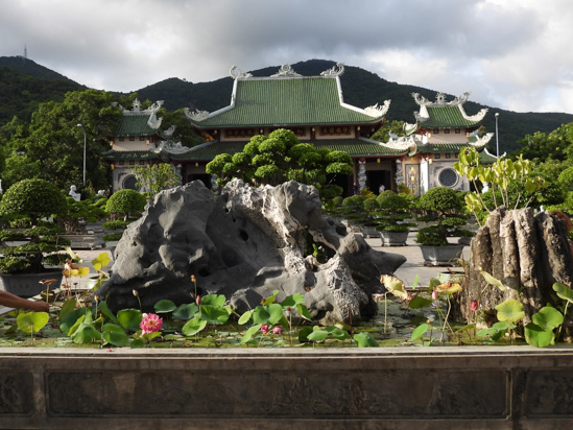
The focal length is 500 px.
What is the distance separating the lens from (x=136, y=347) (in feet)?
9.95

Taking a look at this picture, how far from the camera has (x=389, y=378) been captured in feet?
8.97

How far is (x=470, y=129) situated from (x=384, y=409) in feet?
106

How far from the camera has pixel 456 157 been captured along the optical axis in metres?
31.0

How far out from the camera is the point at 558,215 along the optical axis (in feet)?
12.2

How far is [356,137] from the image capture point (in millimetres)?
32094

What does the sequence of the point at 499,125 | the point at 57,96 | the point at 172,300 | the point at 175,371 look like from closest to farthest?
the point at 175,371 → the point at 172,300 → the point at 57,96 → the point at 499,125

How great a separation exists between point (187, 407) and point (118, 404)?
374mm

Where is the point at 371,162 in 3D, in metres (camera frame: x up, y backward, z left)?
(3.40, -32.45, -5.34)

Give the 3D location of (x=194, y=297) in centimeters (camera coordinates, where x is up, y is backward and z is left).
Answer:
(-70, -433, 79)

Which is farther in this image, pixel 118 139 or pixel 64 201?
pixel 118 139

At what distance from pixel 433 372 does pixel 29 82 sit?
60311 mm

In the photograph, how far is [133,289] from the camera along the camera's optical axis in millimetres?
4196

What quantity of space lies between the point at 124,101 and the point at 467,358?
1490 inches

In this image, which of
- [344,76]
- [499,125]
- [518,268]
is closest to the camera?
[518,268]

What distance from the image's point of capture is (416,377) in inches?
108

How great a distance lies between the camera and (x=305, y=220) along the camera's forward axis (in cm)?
476

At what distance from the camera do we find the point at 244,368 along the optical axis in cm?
271

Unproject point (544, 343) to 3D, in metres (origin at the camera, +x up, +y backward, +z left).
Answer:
(-0.67, -2.81, -1.35)

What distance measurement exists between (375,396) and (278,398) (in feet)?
1.66

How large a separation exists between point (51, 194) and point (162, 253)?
5.47 meters

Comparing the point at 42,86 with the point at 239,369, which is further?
the point at 42,86

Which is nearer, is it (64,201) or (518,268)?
(518,268)
